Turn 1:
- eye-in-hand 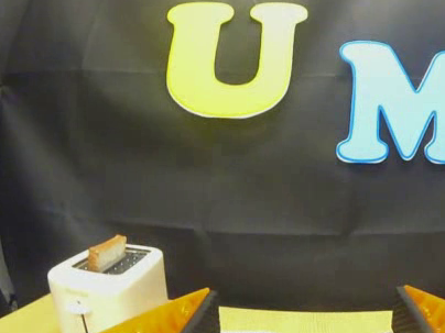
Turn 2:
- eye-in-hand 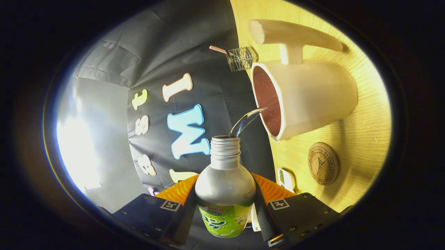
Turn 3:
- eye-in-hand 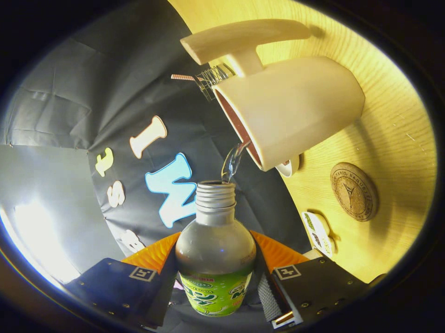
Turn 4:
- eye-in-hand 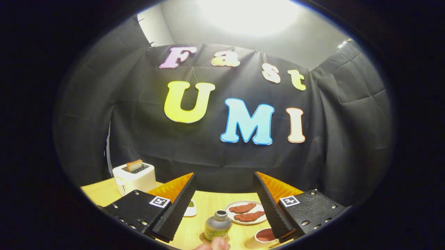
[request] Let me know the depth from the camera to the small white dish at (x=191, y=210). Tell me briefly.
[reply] Roughly 32.4 centimetres.
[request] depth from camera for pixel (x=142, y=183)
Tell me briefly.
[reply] About 30.1 centimetres.
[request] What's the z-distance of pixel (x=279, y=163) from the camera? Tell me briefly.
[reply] I'd say 71.5 centimetres.
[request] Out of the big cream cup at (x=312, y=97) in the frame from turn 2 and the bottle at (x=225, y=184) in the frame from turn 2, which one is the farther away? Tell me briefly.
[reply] The bottle is the more distant one.
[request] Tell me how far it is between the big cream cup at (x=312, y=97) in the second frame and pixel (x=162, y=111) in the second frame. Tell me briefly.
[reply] Roughly 95.1 centimetres.
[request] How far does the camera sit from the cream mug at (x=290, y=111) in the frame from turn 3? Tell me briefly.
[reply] Around 6.9 centimetres.
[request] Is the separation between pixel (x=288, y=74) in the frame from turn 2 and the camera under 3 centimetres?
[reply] nope
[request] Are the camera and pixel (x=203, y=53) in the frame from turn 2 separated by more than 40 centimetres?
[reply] yep
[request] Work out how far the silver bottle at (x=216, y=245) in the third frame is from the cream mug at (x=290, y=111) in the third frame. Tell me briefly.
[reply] 10.3 centimetres or so.
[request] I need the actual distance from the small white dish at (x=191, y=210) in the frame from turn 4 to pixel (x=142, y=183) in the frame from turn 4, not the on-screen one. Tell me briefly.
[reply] ~22.6 centimetres
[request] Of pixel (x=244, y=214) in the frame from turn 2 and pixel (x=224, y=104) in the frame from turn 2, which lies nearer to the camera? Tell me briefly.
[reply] Pixel (x=244, y=214) in the frame from turn 2 is closest.
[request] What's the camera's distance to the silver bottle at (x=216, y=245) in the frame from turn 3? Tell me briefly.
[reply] 8.8 centimetres, roughly.
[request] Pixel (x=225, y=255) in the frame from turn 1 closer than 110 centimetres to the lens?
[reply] yep
